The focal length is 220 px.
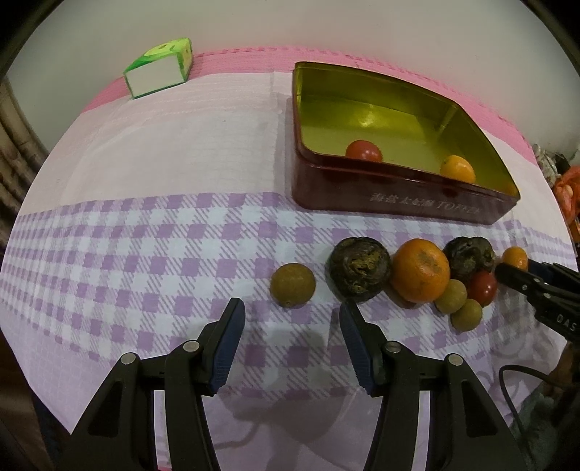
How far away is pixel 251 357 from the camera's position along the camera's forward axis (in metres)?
0.115

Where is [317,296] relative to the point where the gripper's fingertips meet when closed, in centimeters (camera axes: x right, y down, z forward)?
(1.6, -0.3, 0.3)

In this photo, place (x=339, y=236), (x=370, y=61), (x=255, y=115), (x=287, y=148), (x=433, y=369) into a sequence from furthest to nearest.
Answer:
(x=370, y=61) → (x=255, y=115) → (x=287, y=148) → (x=339, y=236) → (x=433, y=369)

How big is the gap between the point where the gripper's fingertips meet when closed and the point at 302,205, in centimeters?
6.9

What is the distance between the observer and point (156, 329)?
11.7 centimetres

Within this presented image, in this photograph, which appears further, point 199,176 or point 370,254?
point 199,176

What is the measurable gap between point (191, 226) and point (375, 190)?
0.129 meters

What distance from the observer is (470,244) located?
0.125m

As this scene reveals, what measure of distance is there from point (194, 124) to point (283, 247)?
17.5 cm

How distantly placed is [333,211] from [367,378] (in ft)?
0.390

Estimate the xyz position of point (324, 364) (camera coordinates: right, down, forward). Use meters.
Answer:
(0.020, 0.069, 0.115)

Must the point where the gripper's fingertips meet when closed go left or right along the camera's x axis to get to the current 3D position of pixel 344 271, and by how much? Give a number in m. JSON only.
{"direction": "right", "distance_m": 0.030}

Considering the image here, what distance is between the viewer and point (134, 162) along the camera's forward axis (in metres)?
0.175

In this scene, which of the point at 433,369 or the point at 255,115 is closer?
the point at 433,369

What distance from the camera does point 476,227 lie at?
169 millimetres

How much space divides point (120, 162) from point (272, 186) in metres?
0.173

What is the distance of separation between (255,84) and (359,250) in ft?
0.869

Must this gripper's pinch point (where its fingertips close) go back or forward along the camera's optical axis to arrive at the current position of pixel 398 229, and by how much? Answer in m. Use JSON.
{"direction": "forward", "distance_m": 0.028}

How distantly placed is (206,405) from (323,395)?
2.72 inches

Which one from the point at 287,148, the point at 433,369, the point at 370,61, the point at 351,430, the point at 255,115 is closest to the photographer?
the point at 433,369

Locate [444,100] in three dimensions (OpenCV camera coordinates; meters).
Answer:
(0.212, -0.198, 0.205)

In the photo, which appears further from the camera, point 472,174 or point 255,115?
point 255,115

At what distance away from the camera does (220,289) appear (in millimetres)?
132

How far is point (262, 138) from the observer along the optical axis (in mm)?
191

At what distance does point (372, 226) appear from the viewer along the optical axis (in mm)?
158

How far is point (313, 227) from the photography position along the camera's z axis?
154mm

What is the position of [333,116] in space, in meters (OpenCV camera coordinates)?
(0.047, -0.141, 0.216)
